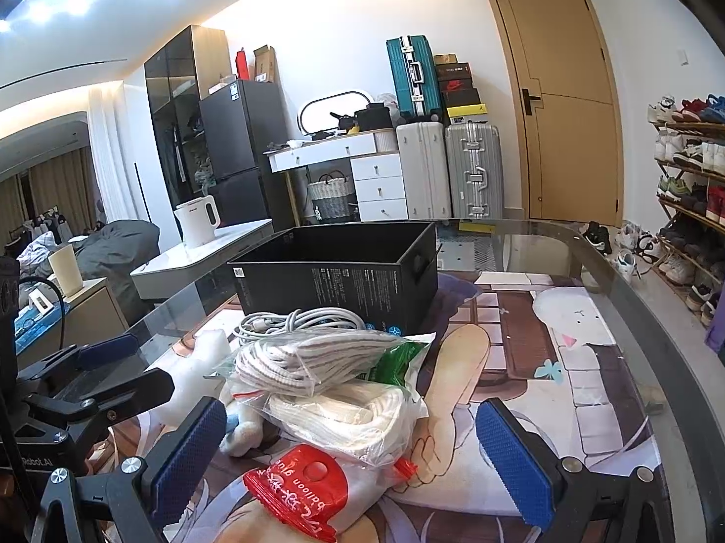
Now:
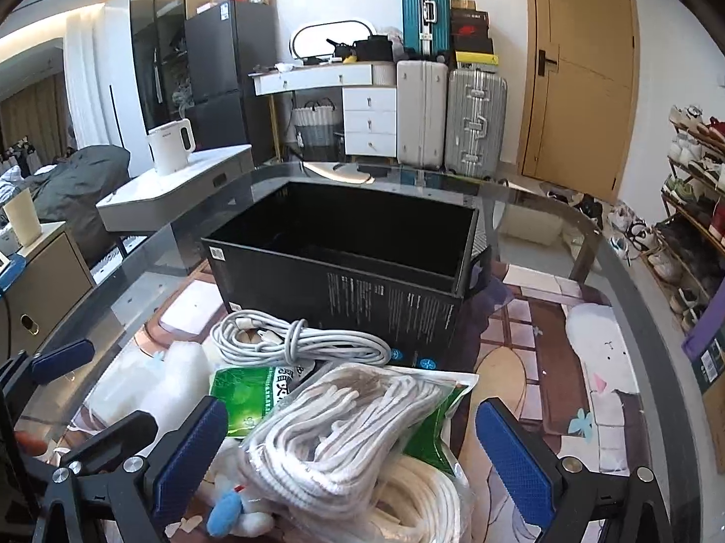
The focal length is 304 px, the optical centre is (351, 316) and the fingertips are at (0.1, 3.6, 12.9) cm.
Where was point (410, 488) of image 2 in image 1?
[366, 396]
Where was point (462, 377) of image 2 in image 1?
[423, 337]
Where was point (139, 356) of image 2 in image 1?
[176, 359]
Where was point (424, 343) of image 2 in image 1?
[386, 311]
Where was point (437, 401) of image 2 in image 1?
[390, 342]
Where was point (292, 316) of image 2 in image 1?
[293, 312]
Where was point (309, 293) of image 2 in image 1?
[302, 289]
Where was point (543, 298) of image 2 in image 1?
[513, 289]
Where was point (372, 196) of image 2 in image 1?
[356, 227]
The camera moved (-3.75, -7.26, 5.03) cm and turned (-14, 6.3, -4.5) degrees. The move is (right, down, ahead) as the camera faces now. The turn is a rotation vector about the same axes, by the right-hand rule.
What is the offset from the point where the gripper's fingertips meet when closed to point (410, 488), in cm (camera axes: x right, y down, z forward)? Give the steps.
In image 1: (366, 396)
Lens distortion: too large to triangulate
Estimated depth ≈ 11.6 cm
Right of the camera ≈ 2.6 cm
Down from the camera ≈ 7.5 cm
From the fingertips = (right, down, depth) − fingertips = (2.6, 7.5, 11.6) − (0.1, 3.6, 12.9) = (2.5, 3.9, -1.3) cm
If I closed now, would that point be between the fingertips? no
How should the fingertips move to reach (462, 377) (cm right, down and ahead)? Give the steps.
In image 1: (423, 337)
Lens distortion: small
Corrected for the turn = (423, 337) rotated by (14, -6.3, 4.5) degrees = (390, 267)
Shift in y = 267 − 377 = -110 px
Pixels from centre = 267 − 316 = -49 px
Depth = (focal length × move down − pixels from centre × move ahead) / shift = (304 × (-7.26) − (-49) × 5.03) / (-110) = (-2207.04 − (-246.47)) / (-110) = -1960.57 / (-110) = 17.8 cm
Right of the camera ≈ 6.9 cm
Down from the camera ≈ 3.8 cm
From the fingertips = (right, down, depth) − fingertips = (6.9, 3.8, 17.8) − (0.1, 3.6, 12.9) = (6.8, 0.2, 4.9) cm
If I closed now, would that point be between the fingertips? no
